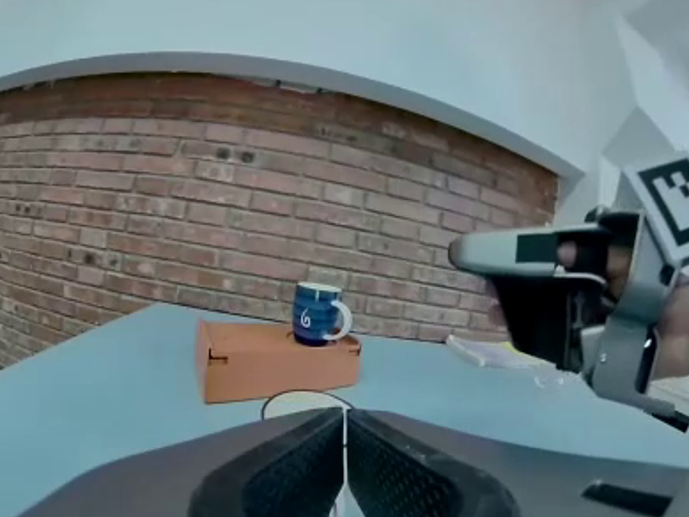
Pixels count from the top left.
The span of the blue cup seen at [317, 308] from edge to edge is 8.5 cm.
